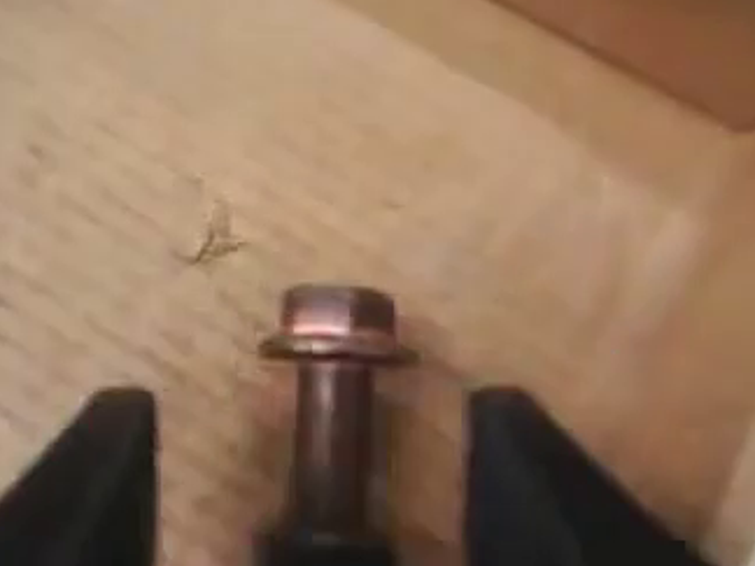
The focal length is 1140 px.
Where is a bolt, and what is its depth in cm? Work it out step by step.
Location: (336, 334)
Opposite edges: (290, 522), (356, 286)
Span in pixels = sqrt((356 - 290)^2 + (522 - 286)^2) = 245 px
Physical span: about 3.1 cm
Depth = focal length * physical span / span in pixels = 1140 * 3.1 / 245 = 14.4 cm
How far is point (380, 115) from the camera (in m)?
0.178
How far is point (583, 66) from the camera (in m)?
0.181
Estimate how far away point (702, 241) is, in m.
0.168
